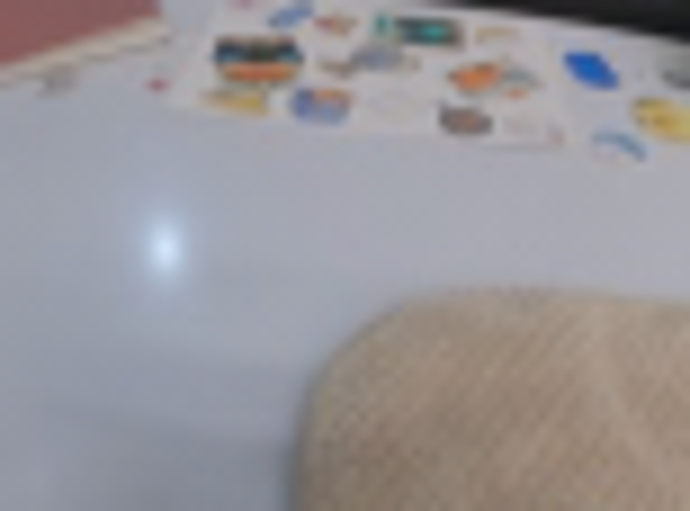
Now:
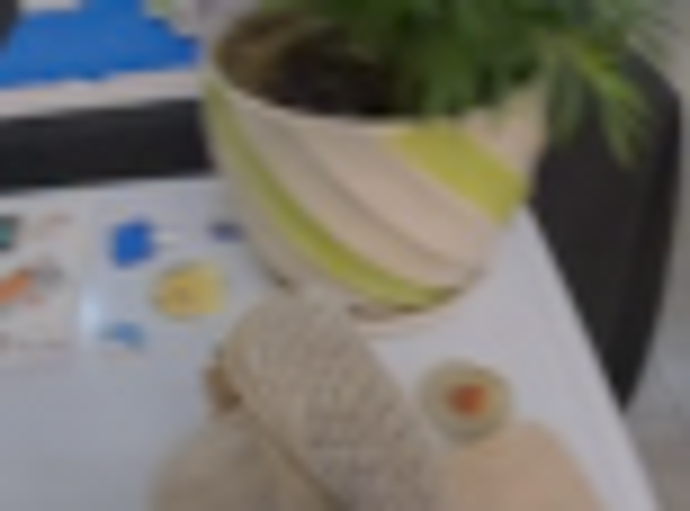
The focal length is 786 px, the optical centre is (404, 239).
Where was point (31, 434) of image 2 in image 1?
[556, 210]
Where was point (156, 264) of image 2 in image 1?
[627, 92]
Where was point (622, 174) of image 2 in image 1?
out of view
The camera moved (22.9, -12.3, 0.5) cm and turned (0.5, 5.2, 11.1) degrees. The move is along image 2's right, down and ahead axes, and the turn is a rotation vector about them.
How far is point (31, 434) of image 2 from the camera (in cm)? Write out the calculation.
Same point in image 1: (556, 210)
Lens distortion: too large to triangulate
Estimated depth ≈ 36.7 cm
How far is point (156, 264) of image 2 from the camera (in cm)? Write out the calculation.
Same point in image 1: (627, 92)
Lens distortion: too large to triangulate
Estimated depth ≈ 47.3 cm
